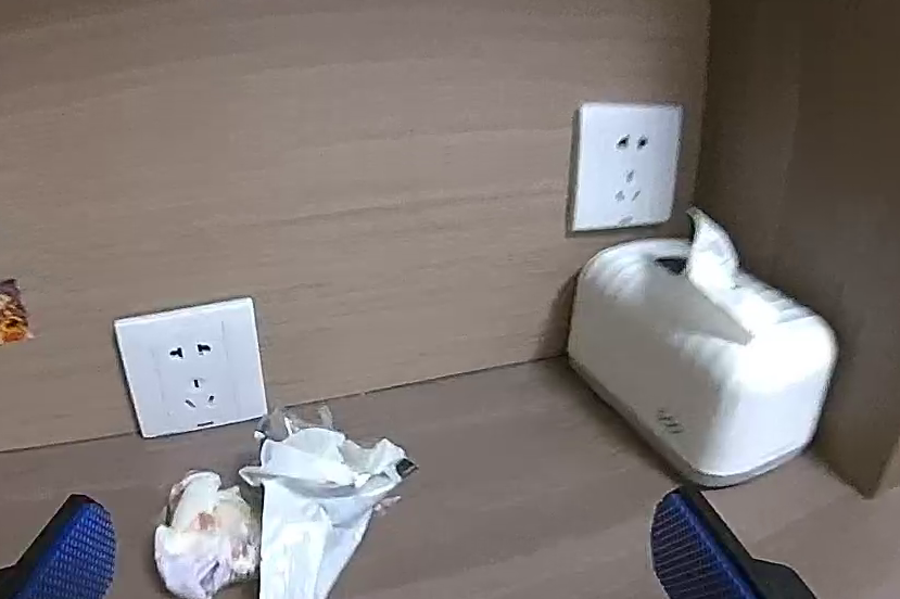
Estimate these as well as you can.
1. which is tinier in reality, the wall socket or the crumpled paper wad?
The crumpled paper wad
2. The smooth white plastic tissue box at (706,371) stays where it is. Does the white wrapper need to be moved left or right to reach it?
Right
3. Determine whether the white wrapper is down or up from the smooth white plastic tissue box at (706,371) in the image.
Down
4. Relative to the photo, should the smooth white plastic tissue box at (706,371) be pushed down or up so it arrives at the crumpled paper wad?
Down
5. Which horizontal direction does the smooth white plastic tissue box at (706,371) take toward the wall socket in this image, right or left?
Left
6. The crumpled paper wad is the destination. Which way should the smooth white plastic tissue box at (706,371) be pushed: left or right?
Left
